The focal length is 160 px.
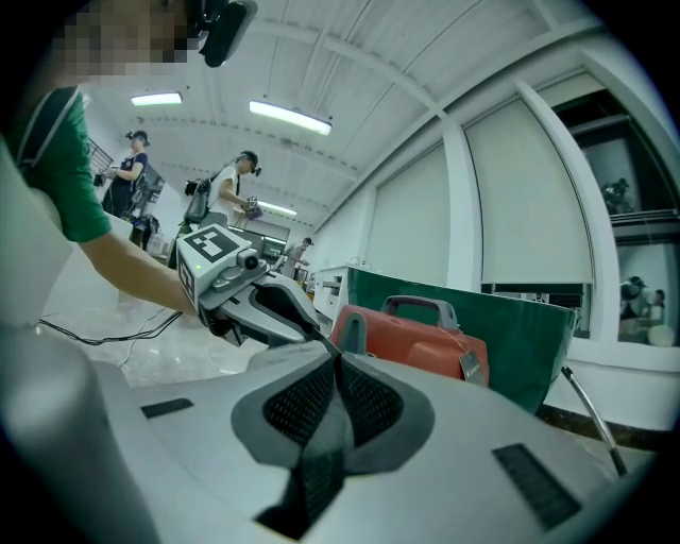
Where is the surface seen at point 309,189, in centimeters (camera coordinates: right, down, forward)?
(-76.8, -218.5, 386.6)

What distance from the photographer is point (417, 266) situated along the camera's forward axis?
1621 mm

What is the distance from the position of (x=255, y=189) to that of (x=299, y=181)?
1.532 meters

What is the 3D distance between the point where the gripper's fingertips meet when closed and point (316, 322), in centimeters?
6.5

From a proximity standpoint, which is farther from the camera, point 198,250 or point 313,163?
point 313,163

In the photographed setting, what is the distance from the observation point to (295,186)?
3.812 meters

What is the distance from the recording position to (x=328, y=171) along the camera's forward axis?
3053 mm

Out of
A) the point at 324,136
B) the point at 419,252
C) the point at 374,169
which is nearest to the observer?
the point at 419,252

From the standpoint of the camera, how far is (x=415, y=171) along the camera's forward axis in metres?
1.908

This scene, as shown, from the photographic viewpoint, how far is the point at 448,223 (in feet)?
4.413

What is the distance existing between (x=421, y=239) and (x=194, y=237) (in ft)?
6.121

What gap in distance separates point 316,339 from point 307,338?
0.034 feet

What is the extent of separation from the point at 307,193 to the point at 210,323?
455.8cm

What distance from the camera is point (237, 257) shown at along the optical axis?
0.182 m

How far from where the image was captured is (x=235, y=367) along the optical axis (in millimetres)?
598

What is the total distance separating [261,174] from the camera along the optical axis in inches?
134.91

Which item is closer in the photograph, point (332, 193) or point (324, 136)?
point (324, 136)

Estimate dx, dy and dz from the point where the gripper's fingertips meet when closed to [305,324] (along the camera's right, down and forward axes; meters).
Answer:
(-0.030, 0.004, 0.064)

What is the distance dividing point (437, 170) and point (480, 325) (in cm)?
199.6

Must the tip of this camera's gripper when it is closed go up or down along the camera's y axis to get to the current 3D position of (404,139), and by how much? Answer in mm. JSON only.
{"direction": "up", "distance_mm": 1924}

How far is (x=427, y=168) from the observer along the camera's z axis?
1713 millimetres

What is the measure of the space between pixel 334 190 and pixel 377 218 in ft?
5.855

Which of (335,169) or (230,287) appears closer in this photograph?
(230,287)

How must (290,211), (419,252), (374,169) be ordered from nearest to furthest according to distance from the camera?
(419,252) → (374,169) → (290,211)

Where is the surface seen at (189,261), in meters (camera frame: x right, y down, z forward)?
(-0.174, -0.013, 0.146)

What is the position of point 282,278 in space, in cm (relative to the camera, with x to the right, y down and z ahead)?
(-7.8, 0.8, 21.3)

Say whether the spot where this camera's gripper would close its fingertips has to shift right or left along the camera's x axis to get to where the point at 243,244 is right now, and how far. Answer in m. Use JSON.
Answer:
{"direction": "left", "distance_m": 0.122}
